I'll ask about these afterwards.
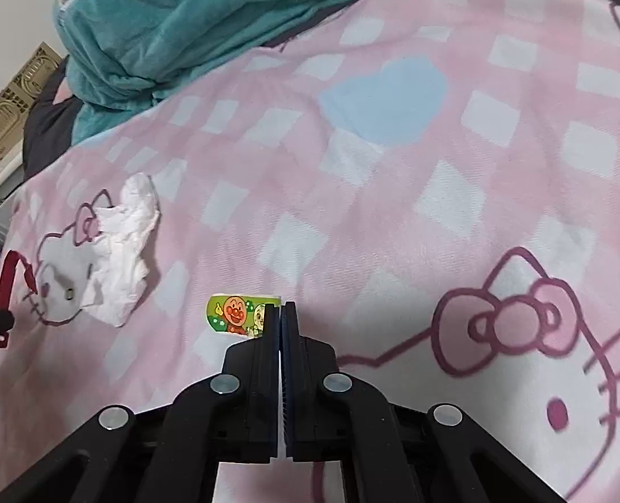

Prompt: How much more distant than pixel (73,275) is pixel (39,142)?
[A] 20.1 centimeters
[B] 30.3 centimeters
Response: [A] 20.1 centimeters

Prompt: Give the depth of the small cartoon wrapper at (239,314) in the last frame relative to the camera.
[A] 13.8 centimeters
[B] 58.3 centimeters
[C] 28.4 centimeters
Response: [A] 13.8 centimeters

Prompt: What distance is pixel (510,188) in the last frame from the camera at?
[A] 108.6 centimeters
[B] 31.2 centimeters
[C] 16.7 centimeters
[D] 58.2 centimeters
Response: [C] 16.7 centimeters

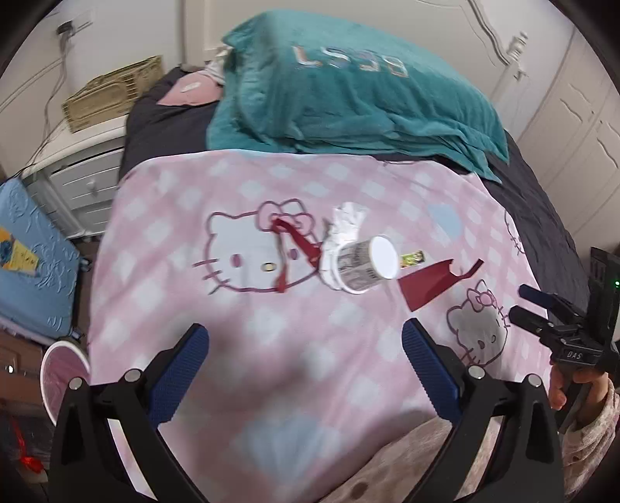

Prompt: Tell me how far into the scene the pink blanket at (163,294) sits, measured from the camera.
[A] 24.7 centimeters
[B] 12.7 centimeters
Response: [A] 24.7 centimeters

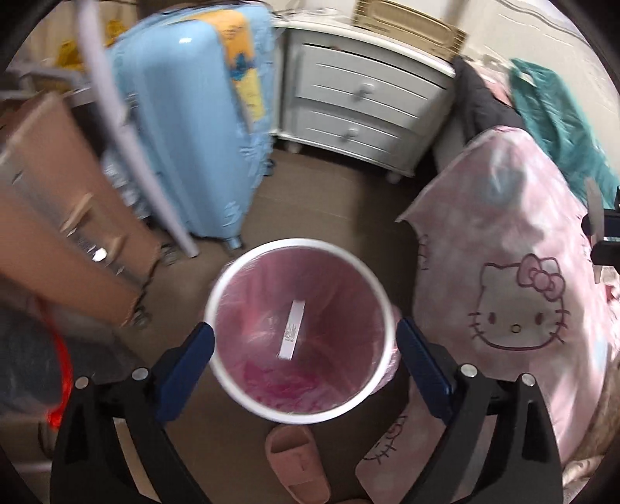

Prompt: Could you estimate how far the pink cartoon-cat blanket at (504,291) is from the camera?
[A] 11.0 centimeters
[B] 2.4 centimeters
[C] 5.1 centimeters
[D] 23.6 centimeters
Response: [D] 23.6 centimeters

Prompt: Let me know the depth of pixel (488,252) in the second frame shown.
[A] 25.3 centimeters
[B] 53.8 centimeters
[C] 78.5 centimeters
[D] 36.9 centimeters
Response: [D] 36.9 centimeters

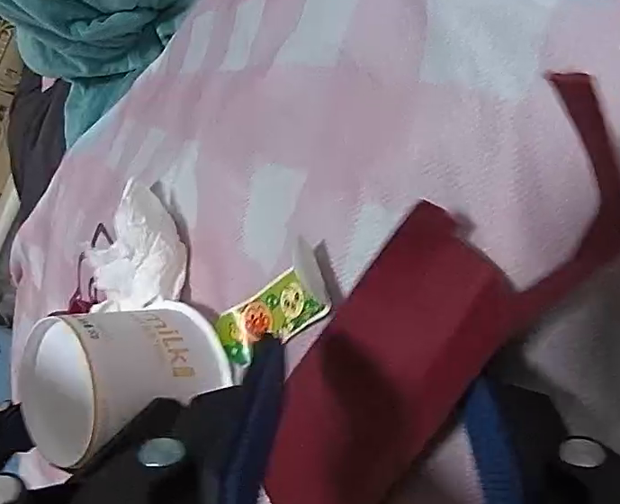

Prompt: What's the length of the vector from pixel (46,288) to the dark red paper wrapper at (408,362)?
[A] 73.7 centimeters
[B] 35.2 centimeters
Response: [B] 35.2 centimeters

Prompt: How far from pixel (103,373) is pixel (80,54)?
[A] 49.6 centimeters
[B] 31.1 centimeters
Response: [B] 31.1 centimeters

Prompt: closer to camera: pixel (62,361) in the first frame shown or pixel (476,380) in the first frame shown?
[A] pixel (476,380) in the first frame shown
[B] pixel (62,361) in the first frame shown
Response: [A] pixel (476,380) in the first frame shown

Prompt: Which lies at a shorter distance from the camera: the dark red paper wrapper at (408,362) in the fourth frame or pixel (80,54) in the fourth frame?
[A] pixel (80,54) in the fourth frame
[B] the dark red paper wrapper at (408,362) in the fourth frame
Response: [B] the dark red paper wrapper at (408,362) in the fourth frame

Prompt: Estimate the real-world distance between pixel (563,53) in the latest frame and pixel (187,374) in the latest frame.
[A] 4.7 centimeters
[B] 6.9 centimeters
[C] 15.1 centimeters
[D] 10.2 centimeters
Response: [C] 15.1 centimeters

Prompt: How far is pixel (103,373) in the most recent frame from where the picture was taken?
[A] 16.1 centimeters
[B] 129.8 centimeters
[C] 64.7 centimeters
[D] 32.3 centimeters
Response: [A] 16.1 centimeters

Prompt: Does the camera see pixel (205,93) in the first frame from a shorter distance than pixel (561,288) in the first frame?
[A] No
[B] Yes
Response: [A] No

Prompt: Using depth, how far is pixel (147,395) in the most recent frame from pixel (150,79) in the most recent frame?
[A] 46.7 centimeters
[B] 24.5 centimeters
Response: [B] 24.5 centimeters

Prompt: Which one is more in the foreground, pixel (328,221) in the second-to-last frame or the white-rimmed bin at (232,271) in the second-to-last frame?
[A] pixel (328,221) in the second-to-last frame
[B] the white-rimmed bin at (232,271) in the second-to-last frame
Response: [B] the white-rimmed bin at (232,271) in the second-to-last frame

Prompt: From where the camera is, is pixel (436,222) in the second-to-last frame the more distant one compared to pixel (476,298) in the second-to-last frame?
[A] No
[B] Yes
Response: [B] Yes

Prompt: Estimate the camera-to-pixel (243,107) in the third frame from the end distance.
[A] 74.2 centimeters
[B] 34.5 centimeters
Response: [B] 34.5 centimeters

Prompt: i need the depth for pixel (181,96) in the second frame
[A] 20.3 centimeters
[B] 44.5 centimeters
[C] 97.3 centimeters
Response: [B] 44.5 centimeters

